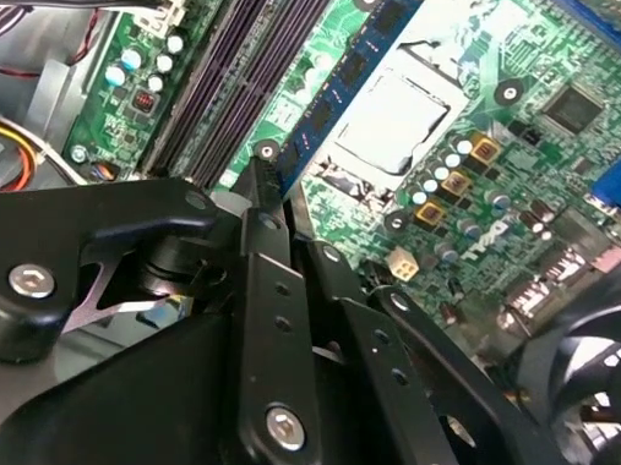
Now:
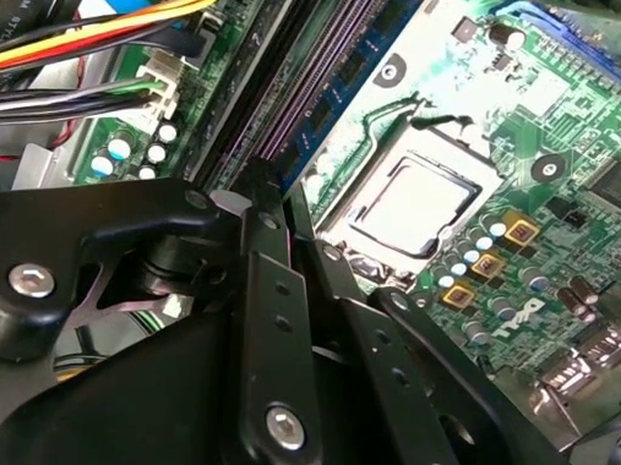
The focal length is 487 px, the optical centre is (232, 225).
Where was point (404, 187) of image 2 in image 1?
[382, 103]
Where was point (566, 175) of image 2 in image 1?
[525, 99]
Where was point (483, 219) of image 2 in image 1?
[452, 140]
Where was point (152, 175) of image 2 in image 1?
[159, 89]
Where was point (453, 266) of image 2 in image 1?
[425, 182]
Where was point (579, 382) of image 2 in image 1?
[540, 304]
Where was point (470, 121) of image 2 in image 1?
[440, 45]
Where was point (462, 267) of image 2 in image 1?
[433, 183]
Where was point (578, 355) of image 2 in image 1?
[539, 279]
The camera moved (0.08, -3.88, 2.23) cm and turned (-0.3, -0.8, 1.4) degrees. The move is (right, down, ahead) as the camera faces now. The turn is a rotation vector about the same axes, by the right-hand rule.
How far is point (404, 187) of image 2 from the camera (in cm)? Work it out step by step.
In image 1: (382, 103)
Lens distortion: small
Without the rotation = (382, 103) rotated by (0.3, 0.8, -1.4) degrees = (387, 96)
Parallax in y = 96 - 187 = -91 px
Pixels from centre = 96 - 225 = -129 px
Depth = (focal length * move down - pixels from centre * move ahead) / parallax = (487 * (-3.88) - (-129) * 2.23) / (-91) = (-1889.56 - (-287.67)) / (-91) = -1601.89 / (-91) = 17.6 cm
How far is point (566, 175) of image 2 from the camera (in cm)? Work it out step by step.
In image 1: (525, 99)
Lens distortion: small
Without the rotation = (525, 99) rotated by (0.3, 0.8, -1.4) degrees = (532, 88)
Parallax in y = 88 - 175 = -87 px
Pixels from centre = 88 - 225 = -137 px
Depth = (focal length * move down - pixels from centre * move ahead) / parallax = (487 * (-3.88) - (-137) * 2.23) / (-87) = (-1889.56 - (-305.51)) / (-87) = -1584.05 / (-87) = 18.2 cm
